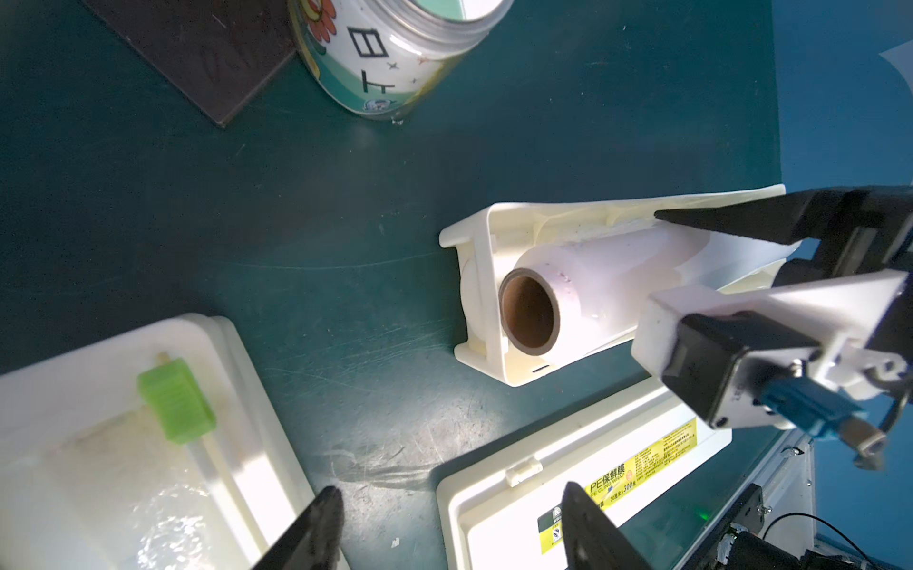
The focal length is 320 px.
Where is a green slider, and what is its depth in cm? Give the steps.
Position in the image: (175, 404)
Edge pixels: (156, 366), (196, 439)
Span in the image = sqrt((196 - 156)**2 + (439 - 366)**2) = 83 px
Physical span ~ 2.3 cm
Depth = focal length * physical span / span in the image = 320 * 2.3 / 83 = 8.9 cm
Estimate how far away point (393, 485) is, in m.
0.21
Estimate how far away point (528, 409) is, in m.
0.26
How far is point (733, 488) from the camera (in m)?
0.42
